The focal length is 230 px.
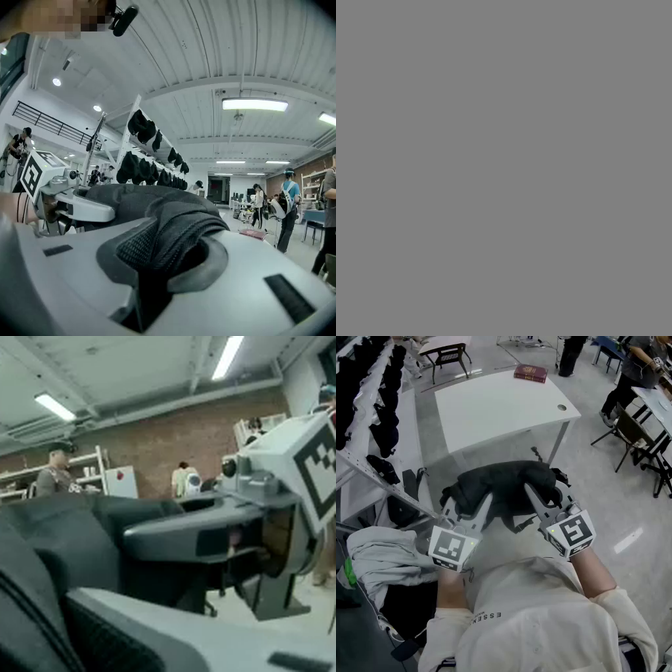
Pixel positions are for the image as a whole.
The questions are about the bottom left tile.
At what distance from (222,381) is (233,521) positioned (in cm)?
512.6

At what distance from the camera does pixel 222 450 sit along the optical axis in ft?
16.30

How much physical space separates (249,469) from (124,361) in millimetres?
3472

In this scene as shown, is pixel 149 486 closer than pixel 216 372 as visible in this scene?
No

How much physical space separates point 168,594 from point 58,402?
3395 millimetres

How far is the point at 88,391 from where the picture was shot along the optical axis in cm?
359.5

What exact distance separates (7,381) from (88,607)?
347.3cm

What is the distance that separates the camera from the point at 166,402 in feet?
14.94

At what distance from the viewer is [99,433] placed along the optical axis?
179.45 inches

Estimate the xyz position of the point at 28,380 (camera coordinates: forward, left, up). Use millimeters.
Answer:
(2567, 1773, 1736)

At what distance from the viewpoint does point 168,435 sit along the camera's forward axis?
479.2 cm

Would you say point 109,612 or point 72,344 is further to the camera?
point 72,344

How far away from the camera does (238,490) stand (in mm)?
231

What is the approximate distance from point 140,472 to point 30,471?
2.20 m

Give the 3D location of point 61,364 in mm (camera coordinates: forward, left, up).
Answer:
(2525, 1227, 1827)

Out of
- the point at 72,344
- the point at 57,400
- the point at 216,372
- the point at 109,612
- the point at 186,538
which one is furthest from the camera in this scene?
the point at 216,372

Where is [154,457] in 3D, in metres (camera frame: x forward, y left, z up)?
(4.765, 0.248, 0.917)

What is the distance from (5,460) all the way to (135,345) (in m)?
3.29

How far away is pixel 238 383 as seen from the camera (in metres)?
4.65

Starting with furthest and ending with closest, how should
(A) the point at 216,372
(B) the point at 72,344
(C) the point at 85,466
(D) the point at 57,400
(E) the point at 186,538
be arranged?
(C) the point at 85,466 > (A) the point at 216,372 > (D) the point at 57,400 > (B) the point at 72,344 > (E) the point at 186,538

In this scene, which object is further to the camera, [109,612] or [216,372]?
[216,372]

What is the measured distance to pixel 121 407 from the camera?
14.658 feet

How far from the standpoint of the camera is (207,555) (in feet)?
0.62
